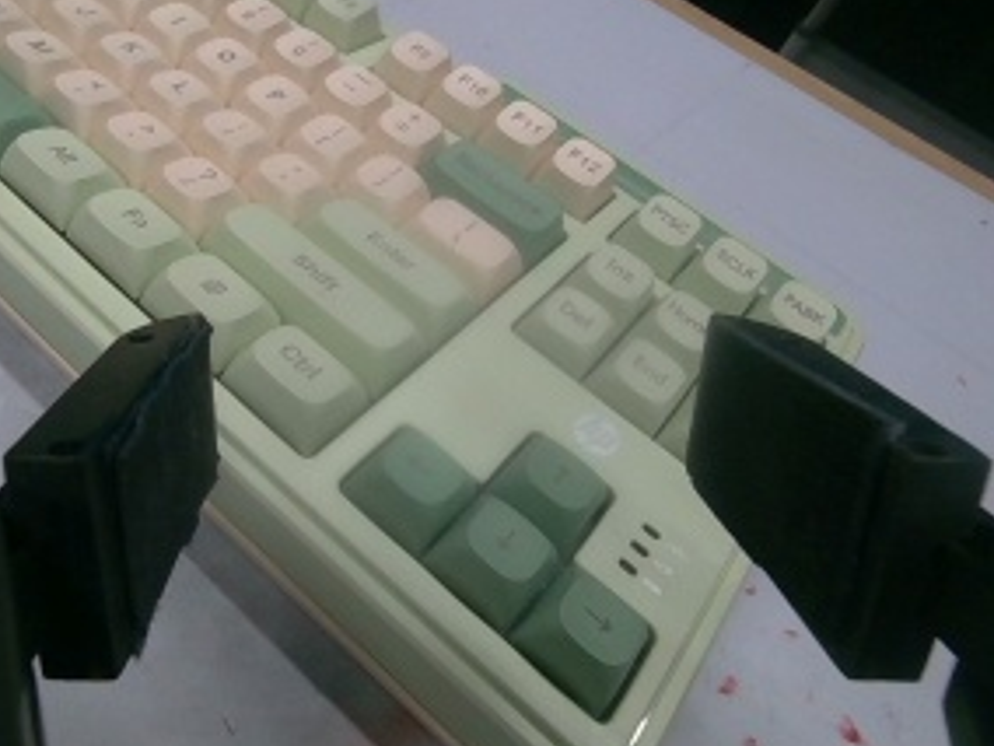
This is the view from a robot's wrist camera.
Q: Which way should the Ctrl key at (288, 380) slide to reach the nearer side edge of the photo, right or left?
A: left
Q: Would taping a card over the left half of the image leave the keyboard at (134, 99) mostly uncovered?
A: no
